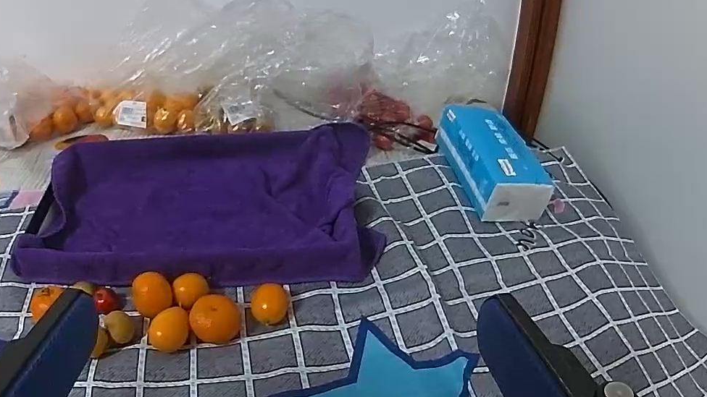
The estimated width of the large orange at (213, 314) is 41 mm.
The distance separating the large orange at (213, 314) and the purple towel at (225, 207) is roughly 163 mm.
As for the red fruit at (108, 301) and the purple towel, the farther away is the purple towel.
